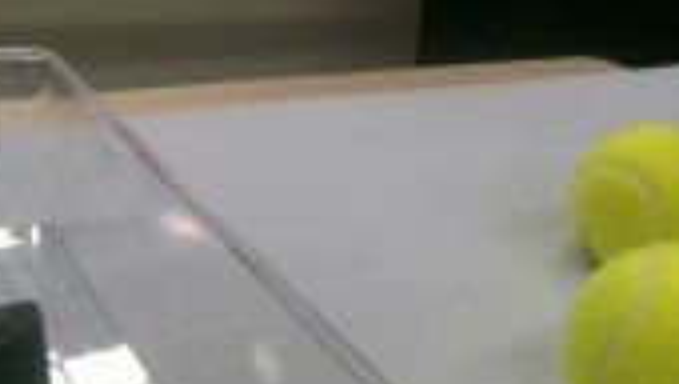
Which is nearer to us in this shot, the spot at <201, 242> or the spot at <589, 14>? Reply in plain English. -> Pretty sure it's the spot at <201, 242>.
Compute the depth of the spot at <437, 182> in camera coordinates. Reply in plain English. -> 44.7 centimetres, roughly.
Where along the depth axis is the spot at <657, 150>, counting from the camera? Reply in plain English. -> Roughly 34.9 centimetres from the viewpoint.
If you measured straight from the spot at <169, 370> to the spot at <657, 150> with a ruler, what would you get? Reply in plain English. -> They're about 21.1 centimetres apart.
